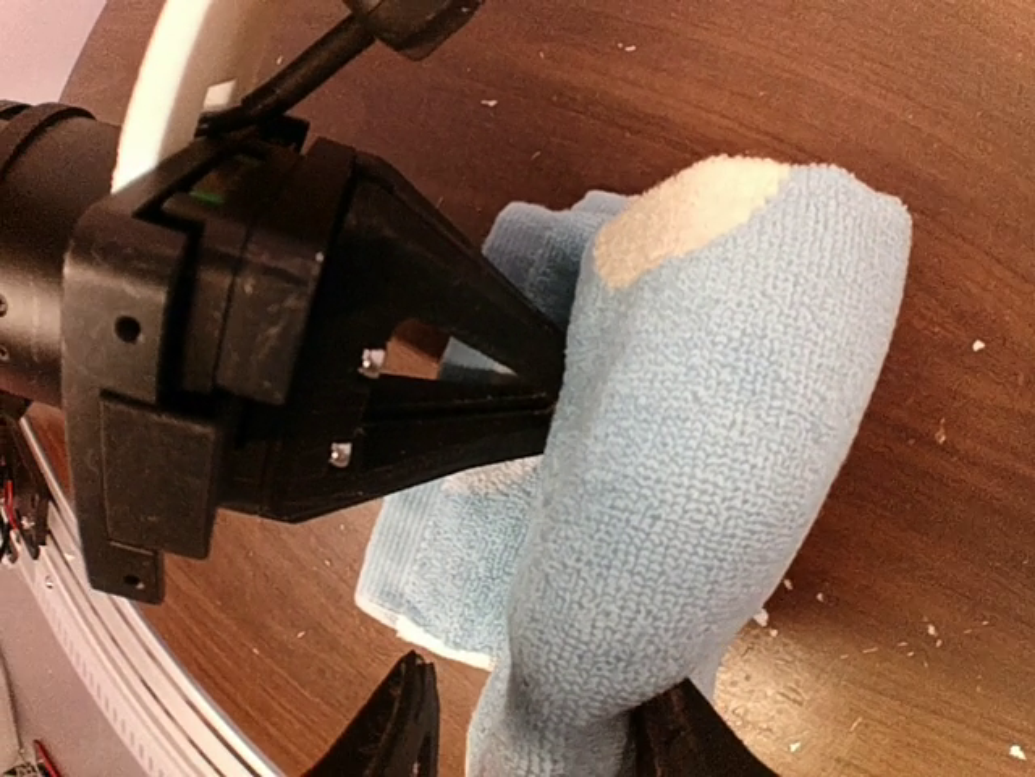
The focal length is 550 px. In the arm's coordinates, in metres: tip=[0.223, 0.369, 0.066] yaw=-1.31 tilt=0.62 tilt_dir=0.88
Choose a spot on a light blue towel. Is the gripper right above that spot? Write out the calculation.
Light blue towel: pixel (599, 570)
Spot straight below the gripper: (534, 679)
Offset right in the image ≈ 0.018 m
Offset up in the image ≈ 0.027 m
Image right, in the arm's axes = (cos(yaw), sin(yaw)) = (cos(-1.31), sin(-1.31)) = (0.258, -0.966)
Image up, in the arm's axes = (-sin(yaw), cos(yaw)) = (0.966, 0.258)
Move = offset right × image right + offset up × image up = 0.018 × (0.258, -0.966) + 0.027 × (0.966, 0.258) = (0.031, -0.010) m
Goal = tip + move = (0.223, 0.369) + (0.031, -0.010) = (0.254, 0.359) m
Length of the move = √(0.031² + (-0.010)²) = 0.033 m
Lined up (within 0.02 m)? 0.033 ≥ 0.02, so no
